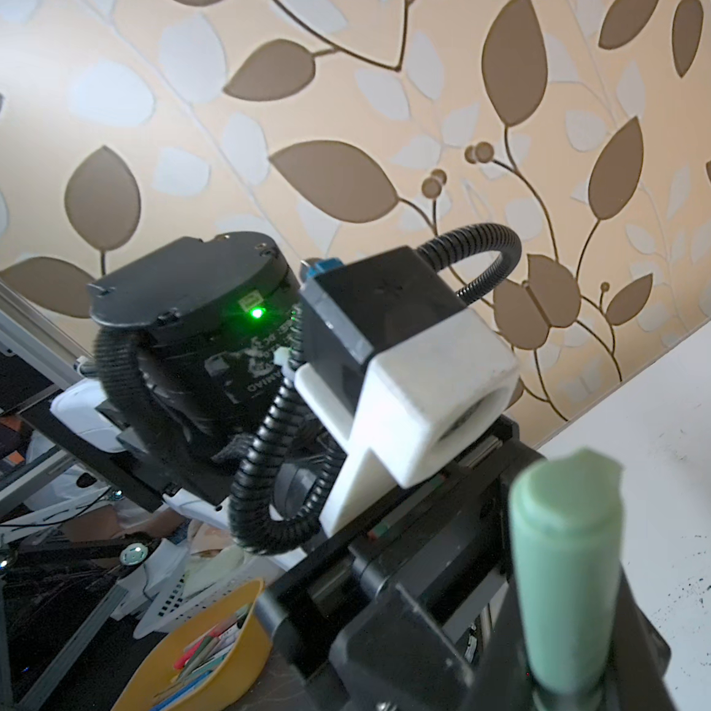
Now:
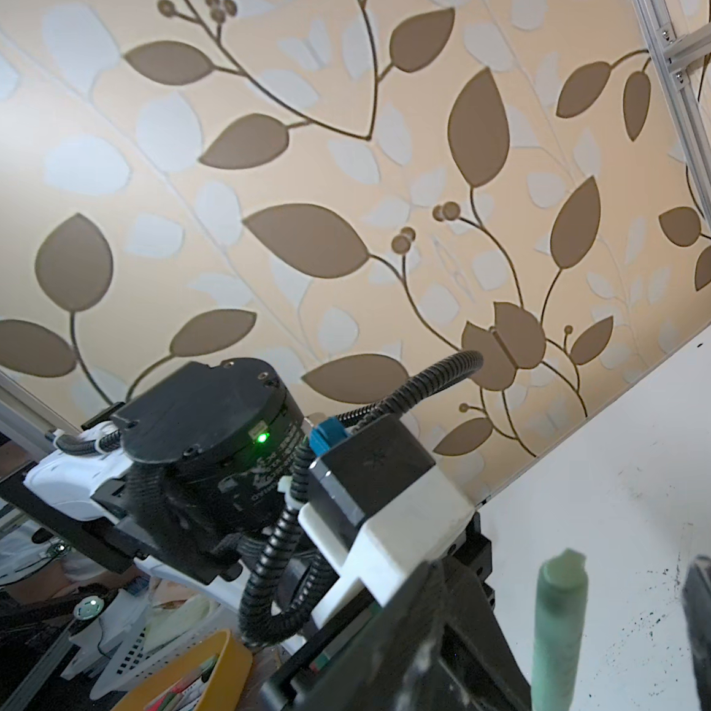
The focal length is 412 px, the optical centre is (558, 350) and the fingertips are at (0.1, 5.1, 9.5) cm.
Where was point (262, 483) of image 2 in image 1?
[260, 371]
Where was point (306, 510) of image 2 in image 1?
[304, 372]
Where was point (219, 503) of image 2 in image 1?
[209, 390]
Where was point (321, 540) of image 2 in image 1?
[322, 407]
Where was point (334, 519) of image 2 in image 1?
[336, 376]
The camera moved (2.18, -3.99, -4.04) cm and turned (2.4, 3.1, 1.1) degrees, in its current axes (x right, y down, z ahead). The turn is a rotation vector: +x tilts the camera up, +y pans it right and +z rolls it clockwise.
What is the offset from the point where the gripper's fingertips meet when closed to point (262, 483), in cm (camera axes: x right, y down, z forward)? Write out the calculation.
In image 1: (260, 371)
Lens distortion: small, but non-square pixels can throw off triangulation
Depth: about 19.8 cm
Right of the camera: about -14.3 cm
Down from the camera: about 6.0 cm
From the fingertips = (right, down, depth) - fingertips = (-14.3, 6.0, 19.8) - (0.1, 5.1, 9.5) = (-14.4, 0.9, 10.3) cm
Between the fingers? no
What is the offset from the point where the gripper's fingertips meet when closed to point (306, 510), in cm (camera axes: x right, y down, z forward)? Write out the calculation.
In image 1: (304, 372)
Lens distortion: small, but non-square pixels can throw off triangulation
Depth: about 14.0 cm
Right of the camera: about -8.6 cm
Down from the camera: about 5.1 cm
From the fingertips = (right, down, depth) - fingertips = (-8.6, 5.1, 14.0) - (0.1, 5.1, 9.5) = (-8.7, 0.0, 4.5) cm
Between the fingers? no
